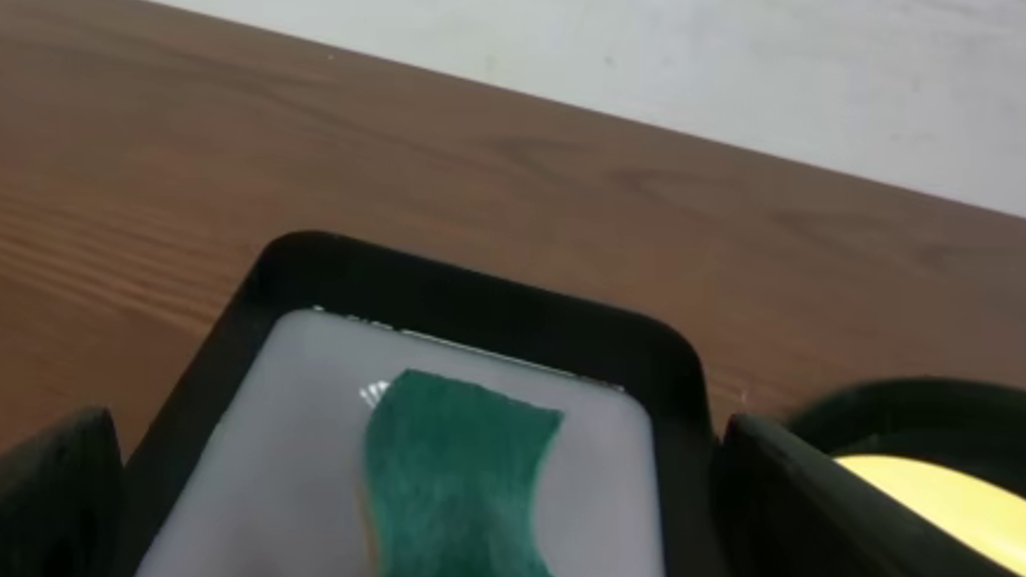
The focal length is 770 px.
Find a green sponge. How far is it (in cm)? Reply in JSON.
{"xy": [457, 441], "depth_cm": 26.9}
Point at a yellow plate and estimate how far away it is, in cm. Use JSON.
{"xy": [1005, 528], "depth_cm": 29.6}
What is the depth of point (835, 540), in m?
0.07
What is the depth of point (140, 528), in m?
0.25
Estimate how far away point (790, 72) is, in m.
0.57
